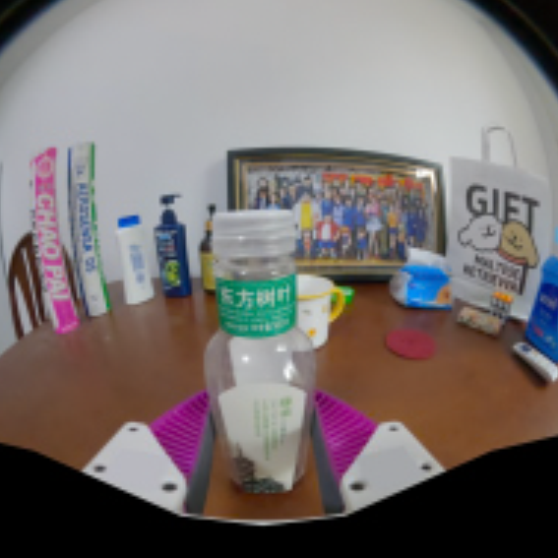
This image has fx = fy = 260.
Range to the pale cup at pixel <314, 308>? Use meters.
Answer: 0.339 meters
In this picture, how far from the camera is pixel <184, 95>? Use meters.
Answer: 0.582 meters
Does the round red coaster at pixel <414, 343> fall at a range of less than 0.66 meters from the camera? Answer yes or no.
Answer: yes
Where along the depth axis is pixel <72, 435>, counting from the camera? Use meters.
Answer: 0.167 meters
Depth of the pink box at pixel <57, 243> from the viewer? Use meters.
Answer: 0.353 meters
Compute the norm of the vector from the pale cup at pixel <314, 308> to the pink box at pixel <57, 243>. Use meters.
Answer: 0.485 meters
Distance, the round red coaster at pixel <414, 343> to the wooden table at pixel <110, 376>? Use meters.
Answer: 0.453 meters
